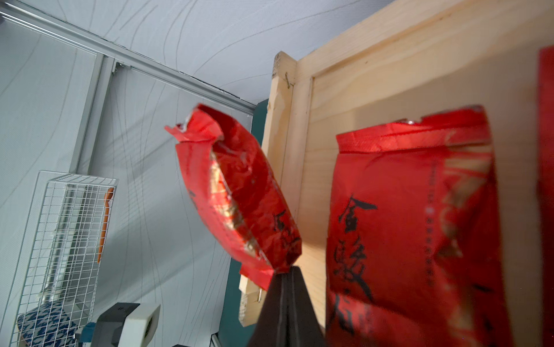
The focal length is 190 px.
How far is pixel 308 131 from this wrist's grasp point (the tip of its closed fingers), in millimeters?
82

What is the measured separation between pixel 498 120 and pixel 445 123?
18 millimetres

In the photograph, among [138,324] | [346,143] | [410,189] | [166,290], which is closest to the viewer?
[410,189]

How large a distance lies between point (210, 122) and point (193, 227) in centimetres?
61.0

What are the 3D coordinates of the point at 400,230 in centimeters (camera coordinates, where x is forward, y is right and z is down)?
(6.4, 3.9, 1.9)

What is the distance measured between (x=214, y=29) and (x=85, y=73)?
0.33 meters

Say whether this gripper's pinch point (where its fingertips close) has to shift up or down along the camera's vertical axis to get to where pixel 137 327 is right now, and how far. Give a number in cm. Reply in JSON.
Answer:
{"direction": "down", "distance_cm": 8.9}

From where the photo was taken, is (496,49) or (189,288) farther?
(189,288)

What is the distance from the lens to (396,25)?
93mm

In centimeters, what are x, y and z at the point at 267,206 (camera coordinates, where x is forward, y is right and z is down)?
(8.0, -0.6, 1.4)

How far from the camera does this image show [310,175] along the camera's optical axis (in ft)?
0.40

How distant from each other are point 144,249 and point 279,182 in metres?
0.57

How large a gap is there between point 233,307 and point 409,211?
0.68m

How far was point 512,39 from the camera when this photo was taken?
6.5cm

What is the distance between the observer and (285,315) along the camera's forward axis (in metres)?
0.07

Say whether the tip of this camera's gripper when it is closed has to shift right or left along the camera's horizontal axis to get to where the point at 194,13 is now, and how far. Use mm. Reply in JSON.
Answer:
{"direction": "left", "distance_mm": 156}

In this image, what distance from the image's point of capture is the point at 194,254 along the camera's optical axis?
1.965 feet

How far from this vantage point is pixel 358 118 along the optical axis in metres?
0.10

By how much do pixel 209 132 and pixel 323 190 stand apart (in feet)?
0.23

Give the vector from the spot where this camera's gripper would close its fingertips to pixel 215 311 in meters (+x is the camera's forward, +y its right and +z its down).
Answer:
(0.545, -0.223, 0.388)

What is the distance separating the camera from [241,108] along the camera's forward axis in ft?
2.17

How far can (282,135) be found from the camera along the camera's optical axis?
13.9 cm

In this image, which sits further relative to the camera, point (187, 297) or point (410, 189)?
point (187, 297)

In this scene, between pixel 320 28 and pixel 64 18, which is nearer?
pixel 320 28

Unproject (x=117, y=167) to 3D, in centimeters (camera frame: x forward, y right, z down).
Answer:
(49.1, -42.0, -0.4)

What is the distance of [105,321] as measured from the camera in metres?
0.18

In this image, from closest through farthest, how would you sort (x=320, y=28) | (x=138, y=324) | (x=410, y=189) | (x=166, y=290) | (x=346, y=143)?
1. (x=410, y=189)
2. (x=346, y=143)
3. (x=138, y=324)
4. (x=320, y=28)
5. (x=166, y=290)
